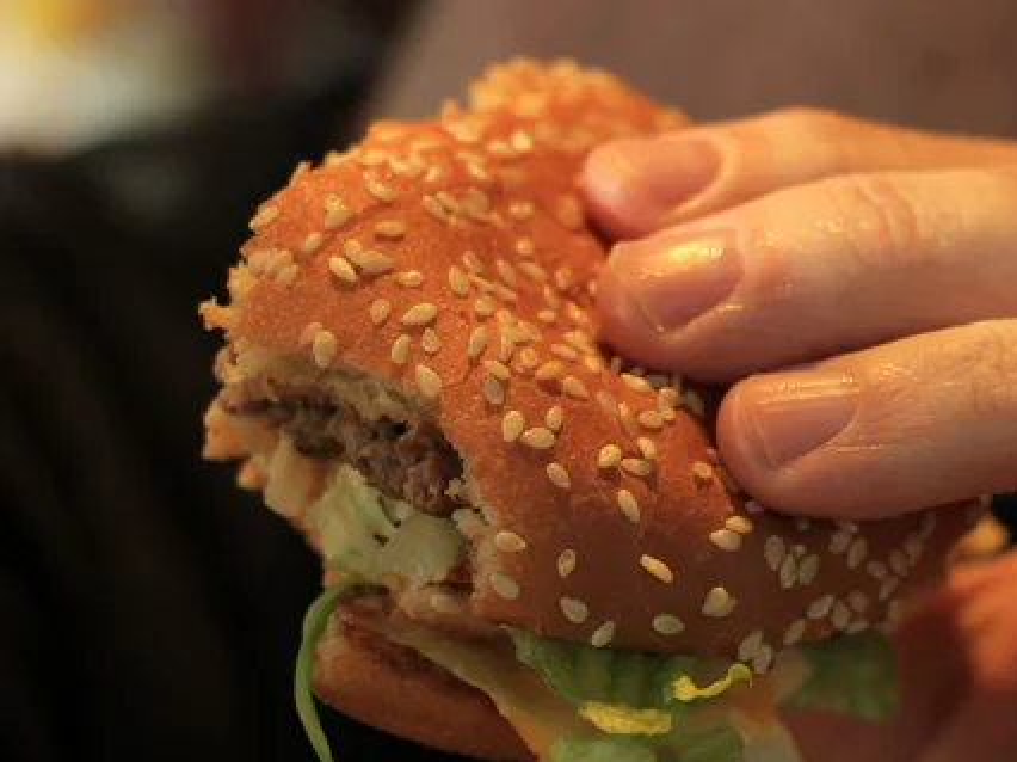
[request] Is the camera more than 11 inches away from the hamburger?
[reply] no
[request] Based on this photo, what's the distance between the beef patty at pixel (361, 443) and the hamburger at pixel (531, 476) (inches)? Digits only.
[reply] 0.9
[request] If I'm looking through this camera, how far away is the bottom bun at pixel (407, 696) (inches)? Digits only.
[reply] 8.5
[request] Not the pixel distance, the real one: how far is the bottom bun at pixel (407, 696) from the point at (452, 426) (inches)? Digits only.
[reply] 1.5
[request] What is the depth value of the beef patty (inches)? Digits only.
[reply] 8.1
